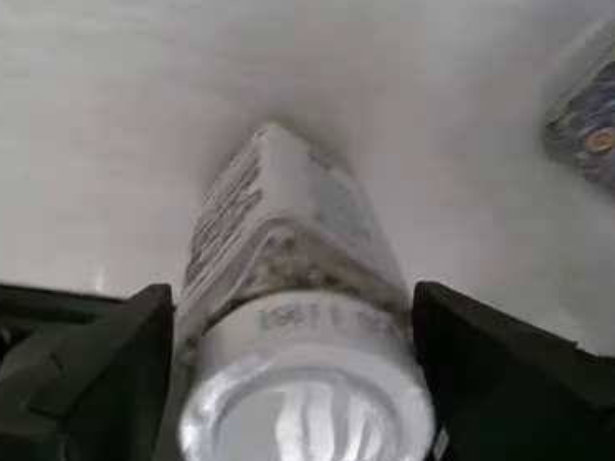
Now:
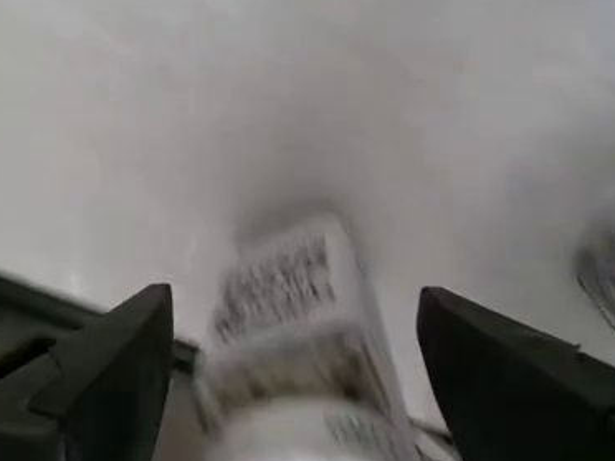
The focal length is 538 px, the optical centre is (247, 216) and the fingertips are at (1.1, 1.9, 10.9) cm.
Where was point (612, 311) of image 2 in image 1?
[583, 176]
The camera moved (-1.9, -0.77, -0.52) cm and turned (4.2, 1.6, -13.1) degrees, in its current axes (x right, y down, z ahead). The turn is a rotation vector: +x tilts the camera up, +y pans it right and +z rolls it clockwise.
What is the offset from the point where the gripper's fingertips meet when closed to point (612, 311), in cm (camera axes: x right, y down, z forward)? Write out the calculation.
In image 1: (583, 176)
Lens distortion: small
With the camera's turn undone = (583, 176) rotated by (-4.2, -1.6, 13.1) degrees = (559, 290)
Parallax in x = 559 − 612 = -53 px
Pixels from centre = 559 − 247 = 312 px
Depth = (focal length × move right − pixels from centre × move ahead) ÷ parallax = (538 × (-1.9) − 312 × (-0.52)) ÷ (-53) = (-1022.2 − (-162.24)) ÷ (-53) = -859.96 ÷ (-53) = 16.2 cm
Right of the camera ≈ 11.2 cm
Down from the camera ≈ 2.9 cm
From the fingertips = (right, down, depth) − fingertips = (11.2, 2.9, 16.2) − (1.1, 1.9, 10.9) = (10.1, 1.0, 5.3) cm
Between the fingers? no
